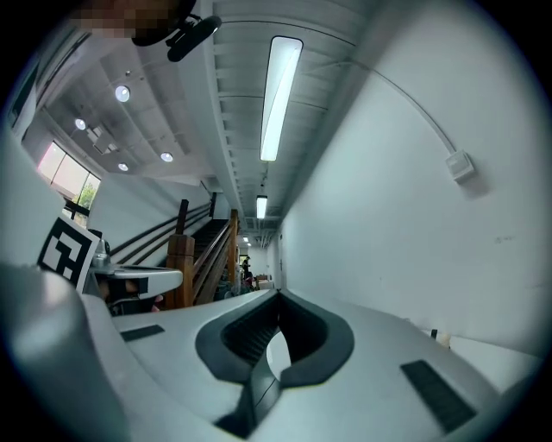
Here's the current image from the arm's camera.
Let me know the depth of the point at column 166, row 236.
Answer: Looks like 2.37m.
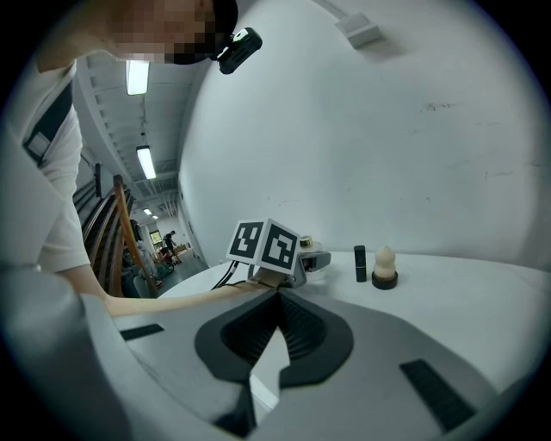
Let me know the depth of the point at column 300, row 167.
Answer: Looks like 0.39m.
